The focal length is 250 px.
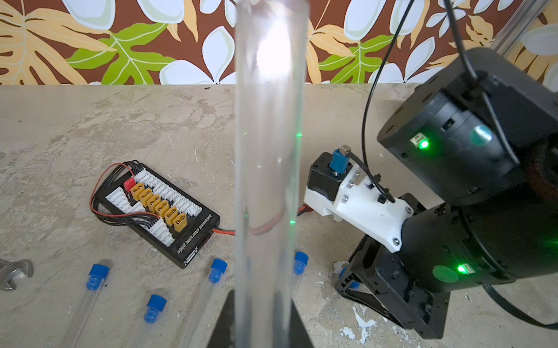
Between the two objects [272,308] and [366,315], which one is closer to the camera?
[272,308]

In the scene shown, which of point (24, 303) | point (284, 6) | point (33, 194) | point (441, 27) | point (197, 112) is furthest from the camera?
point (441, 27)

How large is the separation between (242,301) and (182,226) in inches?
9.72

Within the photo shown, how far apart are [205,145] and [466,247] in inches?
13.25

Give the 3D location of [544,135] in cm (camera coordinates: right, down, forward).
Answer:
(12.5, -1.7, 12.9)

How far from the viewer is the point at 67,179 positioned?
307mm

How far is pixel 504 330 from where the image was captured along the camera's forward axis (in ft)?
1.010

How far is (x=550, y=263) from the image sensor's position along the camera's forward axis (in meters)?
0.148

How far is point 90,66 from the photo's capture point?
427mm

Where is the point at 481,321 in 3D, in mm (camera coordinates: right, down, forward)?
(227, 156, 309)

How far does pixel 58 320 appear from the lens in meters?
0.220

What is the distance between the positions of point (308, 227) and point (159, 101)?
0.338m

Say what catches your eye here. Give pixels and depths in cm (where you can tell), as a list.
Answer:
- blue stopper (97, 276): 23.7 cm
- black charging board (160, 211): 28.1 cm
- clear test tube (268, 138)

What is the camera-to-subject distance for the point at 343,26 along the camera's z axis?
0.529 metres

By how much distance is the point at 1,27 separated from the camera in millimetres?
348

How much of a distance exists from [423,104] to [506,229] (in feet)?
0.270

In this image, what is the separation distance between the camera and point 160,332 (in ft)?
0.765

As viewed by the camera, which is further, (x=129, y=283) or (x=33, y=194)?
(x=33, y=194)
